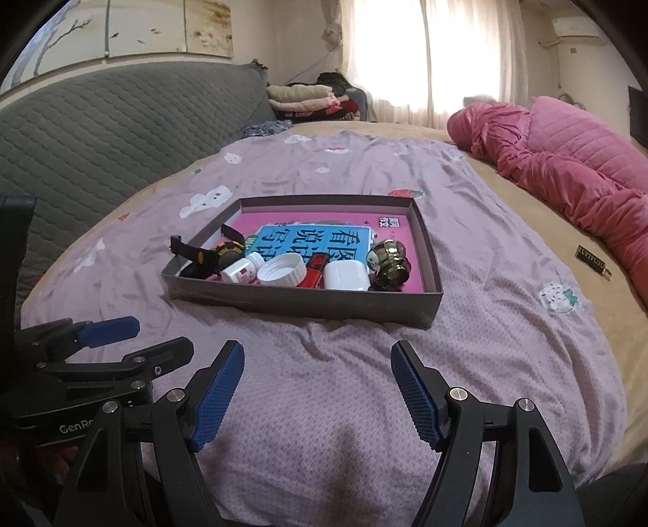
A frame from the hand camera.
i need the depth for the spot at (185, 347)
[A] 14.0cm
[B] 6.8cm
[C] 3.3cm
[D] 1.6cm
A
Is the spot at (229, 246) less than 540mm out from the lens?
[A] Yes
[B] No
A
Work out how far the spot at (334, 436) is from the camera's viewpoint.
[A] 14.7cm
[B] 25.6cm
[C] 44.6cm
A
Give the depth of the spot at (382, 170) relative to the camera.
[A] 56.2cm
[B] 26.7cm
A
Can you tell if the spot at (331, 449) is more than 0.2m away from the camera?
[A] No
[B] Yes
A
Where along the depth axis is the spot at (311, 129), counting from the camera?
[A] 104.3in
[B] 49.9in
B
